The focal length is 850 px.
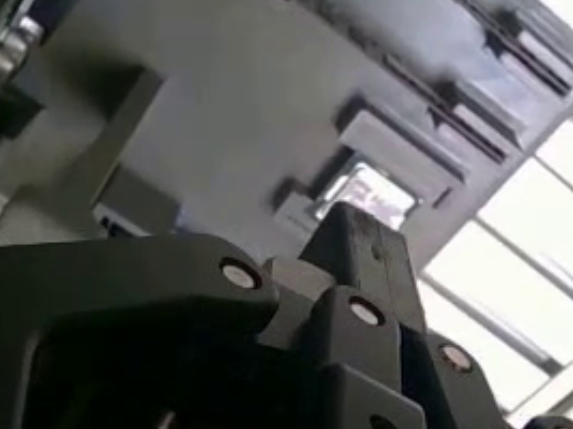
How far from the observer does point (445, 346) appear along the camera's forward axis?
0.390 ft

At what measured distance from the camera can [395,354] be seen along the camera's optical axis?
114mm

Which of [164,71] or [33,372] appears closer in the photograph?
[33,372]

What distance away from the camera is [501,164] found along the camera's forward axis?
0.36 metres

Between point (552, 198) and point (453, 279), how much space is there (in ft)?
0.20

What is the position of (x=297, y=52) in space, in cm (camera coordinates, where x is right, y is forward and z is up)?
(0.5, 34.5, 6.4)

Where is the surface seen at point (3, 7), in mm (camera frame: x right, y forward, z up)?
(-87, 271, 64)

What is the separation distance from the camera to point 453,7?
333 millimetres

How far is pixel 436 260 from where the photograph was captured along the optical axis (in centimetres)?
39.5

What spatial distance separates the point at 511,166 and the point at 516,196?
2.0 centimetres

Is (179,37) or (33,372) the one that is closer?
(33,372)

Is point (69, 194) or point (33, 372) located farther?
point (69, 194)

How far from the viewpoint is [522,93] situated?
346 mm

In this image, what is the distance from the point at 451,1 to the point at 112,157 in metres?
0.14

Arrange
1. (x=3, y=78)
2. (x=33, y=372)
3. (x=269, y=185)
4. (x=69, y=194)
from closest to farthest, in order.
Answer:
(x=33, y=372) < (x=69, y=194) < (x=3, y=78) < (x=269, y=185)

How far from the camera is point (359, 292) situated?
126mm

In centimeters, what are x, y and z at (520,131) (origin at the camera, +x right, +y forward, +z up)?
(9.8, 35.5, 3.4)

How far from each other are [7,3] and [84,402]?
202mm

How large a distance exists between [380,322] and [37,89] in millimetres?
272

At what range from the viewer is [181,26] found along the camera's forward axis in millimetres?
343

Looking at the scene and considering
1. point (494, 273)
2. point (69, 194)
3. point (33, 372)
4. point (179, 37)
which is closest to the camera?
point (33, 372)

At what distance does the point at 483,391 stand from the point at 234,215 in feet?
0.89

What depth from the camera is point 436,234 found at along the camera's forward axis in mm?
378
